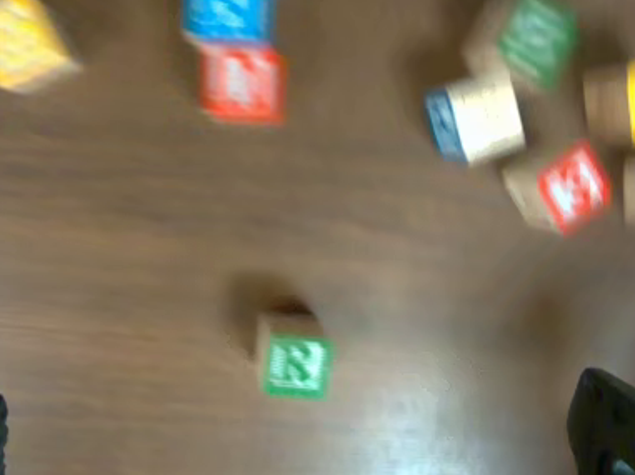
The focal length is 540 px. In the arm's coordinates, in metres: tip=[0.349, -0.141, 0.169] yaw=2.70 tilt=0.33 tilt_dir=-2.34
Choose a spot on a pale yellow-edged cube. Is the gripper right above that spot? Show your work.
Pale yellow-edged cube: at (0, 29)
Spot straight below the gripper: (228, 239)
Offset right in the image ≈ -0.095 m
Offset up in the image ≈ 0.092 m
Image right, in the arm's axes = (cos(yaw), sin(yaw)) = (cos(2.70), sin(2.70)) = (-0.904, 0.427)
Image up, in the arm's axes = (-sin(yaw), cos(yaw)) = (-0.427, -0.904)
Move = offset right × image right + offset up × image up = -0.095 × (-0.904, 0.427) + 0.092 × (-0.427, -0.904) = (0.047, -0.124) m
Goal = tip + move = (0.349, -0.141) + (0.047, -0.124) = (0.396, -0.265) m
Distance to move = √(0.047² + (-0.124)²) = 0.133 m
Lined up (within 0.02 m)? 0.133 ≥ 0.02, so no
